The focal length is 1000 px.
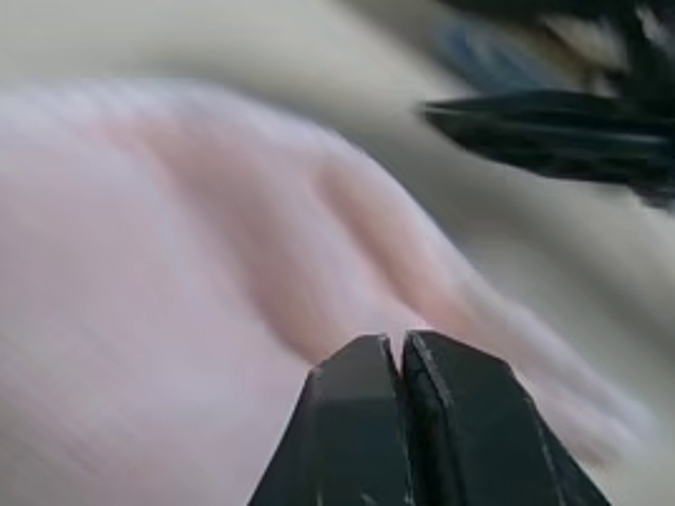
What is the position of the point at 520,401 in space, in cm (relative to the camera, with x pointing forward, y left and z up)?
(7.9, -1.4, -1.2)

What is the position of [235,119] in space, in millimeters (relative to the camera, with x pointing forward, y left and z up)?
(220, 23, 29)

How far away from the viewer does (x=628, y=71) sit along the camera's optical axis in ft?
1.083

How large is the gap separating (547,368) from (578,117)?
0.098 metres

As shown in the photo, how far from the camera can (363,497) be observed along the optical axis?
68mm

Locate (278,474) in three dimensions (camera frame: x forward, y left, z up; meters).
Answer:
(0.073, 0.004, -0.017)

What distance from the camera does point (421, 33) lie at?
451mm

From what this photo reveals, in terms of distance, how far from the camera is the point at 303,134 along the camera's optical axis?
0.746 ft

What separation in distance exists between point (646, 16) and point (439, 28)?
0.497 feet

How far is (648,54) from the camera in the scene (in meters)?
0.321

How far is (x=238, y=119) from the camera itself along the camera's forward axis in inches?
8.68

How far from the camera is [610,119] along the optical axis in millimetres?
313

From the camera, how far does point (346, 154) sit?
0.762 feet

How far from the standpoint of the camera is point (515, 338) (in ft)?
0.803
